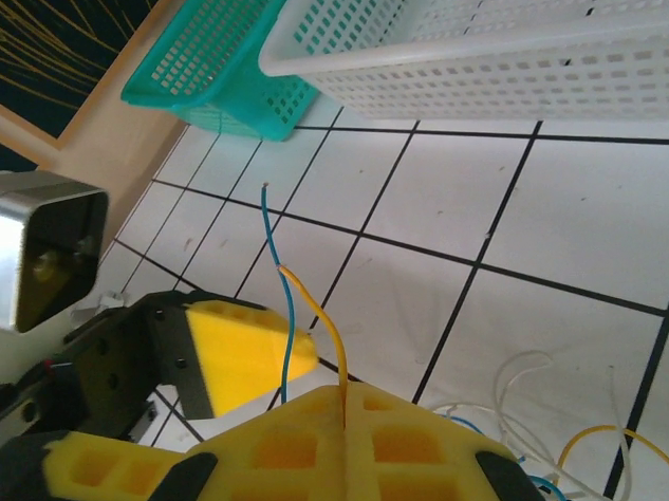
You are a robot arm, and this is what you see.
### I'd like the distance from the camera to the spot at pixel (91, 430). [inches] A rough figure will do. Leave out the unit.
6

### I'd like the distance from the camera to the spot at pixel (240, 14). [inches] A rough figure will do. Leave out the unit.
22

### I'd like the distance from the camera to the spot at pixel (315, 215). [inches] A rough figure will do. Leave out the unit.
15

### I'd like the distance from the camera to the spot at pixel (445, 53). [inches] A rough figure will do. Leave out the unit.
8

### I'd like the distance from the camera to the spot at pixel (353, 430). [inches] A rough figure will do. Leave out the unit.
3

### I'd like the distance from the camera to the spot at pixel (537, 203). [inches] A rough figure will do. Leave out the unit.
10

